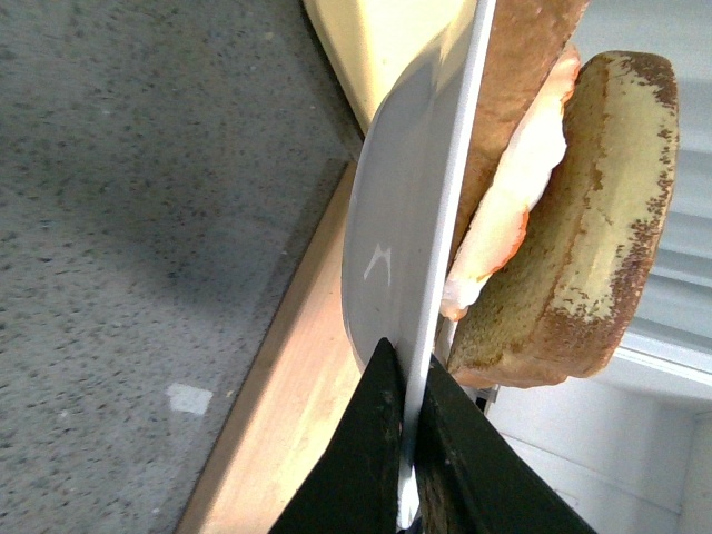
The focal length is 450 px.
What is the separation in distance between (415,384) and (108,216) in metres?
0.130

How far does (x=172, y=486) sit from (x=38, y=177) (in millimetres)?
161

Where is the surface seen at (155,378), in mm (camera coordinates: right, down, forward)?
(-88, 46, 193)

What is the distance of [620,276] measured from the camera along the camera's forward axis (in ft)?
0.374

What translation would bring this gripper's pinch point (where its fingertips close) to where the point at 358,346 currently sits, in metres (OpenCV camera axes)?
(-0.009, 0.002, 0.023)

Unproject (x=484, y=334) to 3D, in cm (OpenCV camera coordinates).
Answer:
(4.1, 1.9, 14.1)

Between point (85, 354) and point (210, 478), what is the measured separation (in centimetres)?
11.1

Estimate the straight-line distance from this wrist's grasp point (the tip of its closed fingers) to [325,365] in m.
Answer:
0.211

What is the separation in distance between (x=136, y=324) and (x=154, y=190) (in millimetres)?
54

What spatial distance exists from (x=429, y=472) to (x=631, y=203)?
0.090 m

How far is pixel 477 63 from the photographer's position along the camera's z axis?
0.247 feet

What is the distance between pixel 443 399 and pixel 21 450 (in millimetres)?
154

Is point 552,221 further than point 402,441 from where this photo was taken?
Yes

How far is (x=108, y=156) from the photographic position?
0.149 meters

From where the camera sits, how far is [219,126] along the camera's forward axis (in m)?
0.190

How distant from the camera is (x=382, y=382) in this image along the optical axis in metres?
0.080

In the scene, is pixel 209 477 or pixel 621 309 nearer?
pixel 621 309

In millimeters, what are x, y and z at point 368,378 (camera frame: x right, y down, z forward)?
(2, 20, 83)

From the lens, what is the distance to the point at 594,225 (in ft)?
0.384

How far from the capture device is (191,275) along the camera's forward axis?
197 millimetres

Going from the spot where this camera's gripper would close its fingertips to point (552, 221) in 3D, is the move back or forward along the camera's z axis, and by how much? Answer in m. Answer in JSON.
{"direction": "forward", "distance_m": 0.023}

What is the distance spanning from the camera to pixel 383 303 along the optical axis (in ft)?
0.351

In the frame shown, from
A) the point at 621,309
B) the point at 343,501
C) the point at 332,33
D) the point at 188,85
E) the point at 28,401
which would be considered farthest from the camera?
the point at 332,33

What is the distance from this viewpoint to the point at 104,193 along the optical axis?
15.1cm

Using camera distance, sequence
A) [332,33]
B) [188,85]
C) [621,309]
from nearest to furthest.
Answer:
1. [621,309]
2. [188,85]
3. [332,33]

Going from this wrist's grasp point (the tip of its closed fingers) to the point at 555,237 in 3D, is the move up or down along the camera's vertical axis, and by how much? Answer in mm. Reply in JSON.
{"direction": "up", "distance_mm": 28}

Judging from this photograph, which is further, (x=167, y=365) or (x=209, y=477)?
(x=209, y=477)
